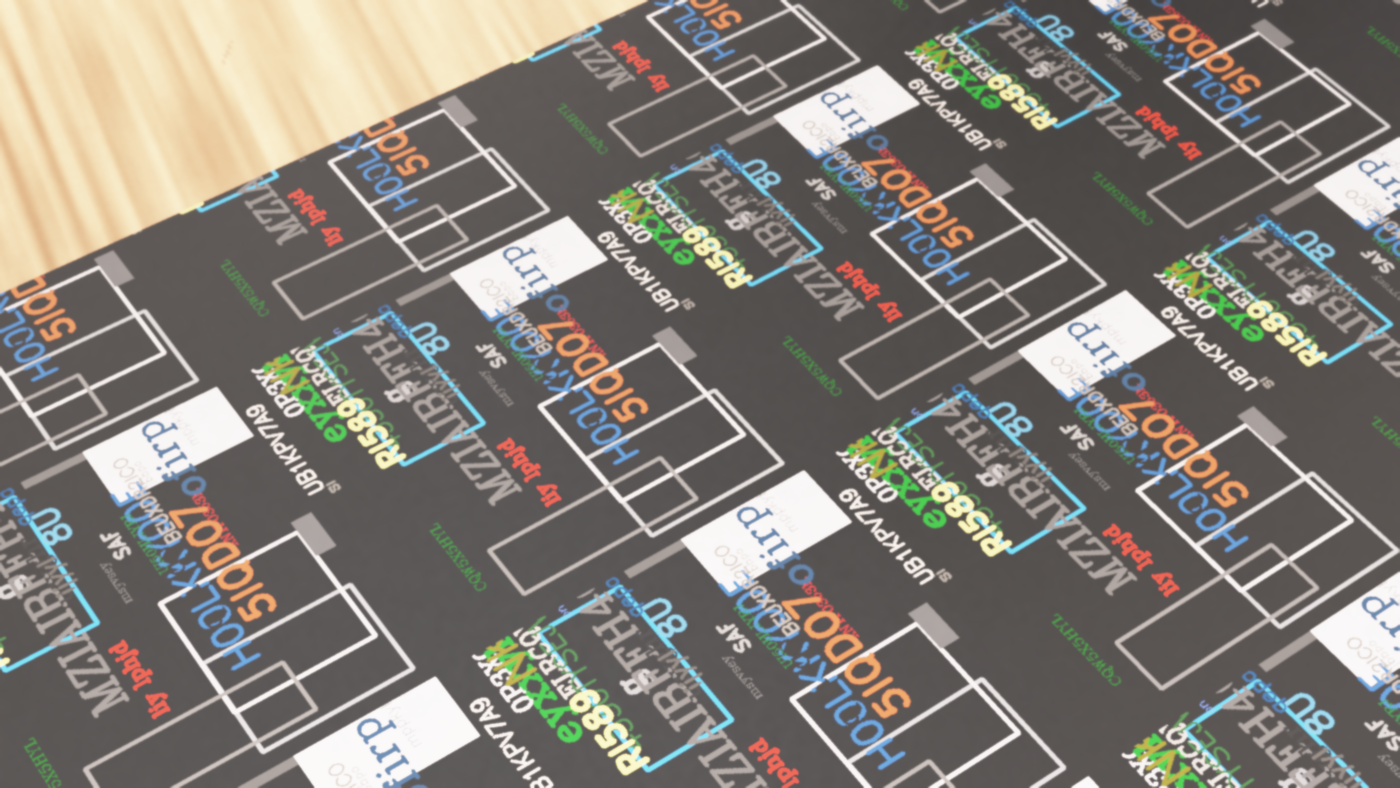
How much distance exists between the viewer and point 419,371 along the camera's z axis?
31.8 centimetres

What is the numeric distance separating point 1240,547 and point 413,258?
0.12 m

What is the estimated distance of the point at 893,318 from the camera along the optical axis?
325 mm

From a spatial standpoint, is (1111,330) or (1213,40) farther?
(1213,40)

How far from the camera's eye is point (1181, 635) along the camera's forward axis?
11.51 inches

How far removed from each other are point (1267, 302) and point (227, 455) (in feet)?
0.46

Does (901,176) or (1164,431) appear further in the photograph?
(901,176)

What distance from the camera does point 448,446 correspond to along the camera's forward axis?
31.0 centimetres

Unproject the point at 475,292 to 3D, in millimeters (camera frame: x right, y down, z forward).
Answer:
(-30, -14, 327)

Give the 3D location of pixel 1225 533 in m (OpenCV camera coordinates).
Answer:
(0.066, 0.017, 0.303)

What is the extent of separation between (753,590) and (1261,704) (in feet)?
0.20

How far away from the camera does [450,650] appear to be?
0.950 ft

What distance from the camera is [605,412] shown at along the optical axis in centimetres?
31.4

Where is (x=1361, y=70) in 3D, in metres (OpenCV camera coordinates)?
(0.098, -0.048, 0.358)

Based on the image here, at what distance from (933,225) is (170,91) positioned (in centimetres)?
12.2

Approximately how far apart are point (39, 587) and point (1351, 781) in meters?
0.16

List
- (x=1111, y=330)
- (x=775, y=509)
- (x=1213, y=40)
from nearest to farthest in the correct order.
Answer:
1. (x=775, y=509)
2. (x=1111, y=330)
3. (x=1213, y=40)

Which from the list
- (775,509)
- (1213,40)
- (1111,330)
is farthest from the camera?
(1213,40)

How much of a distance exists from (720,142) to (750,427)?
0.05 metres

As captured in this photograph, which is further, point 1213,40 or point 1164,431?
point 1213,40

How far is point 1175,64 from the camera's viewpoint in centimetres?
35.8

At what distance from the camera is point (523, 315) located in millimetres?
324

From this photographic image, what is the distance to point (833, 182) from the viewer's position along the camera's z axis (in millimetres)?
342
